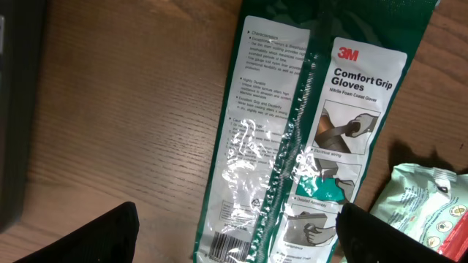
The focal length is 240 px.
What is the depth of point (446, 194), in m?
0.20
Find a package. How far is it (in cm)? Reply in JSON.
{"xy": [324, 52], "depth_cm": 17.8}
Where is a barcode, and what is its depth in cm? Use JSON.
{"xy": [229, 248], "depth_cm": 22.8}
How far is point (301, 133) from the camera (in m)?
0.19
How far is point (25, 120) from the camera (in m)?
0.21
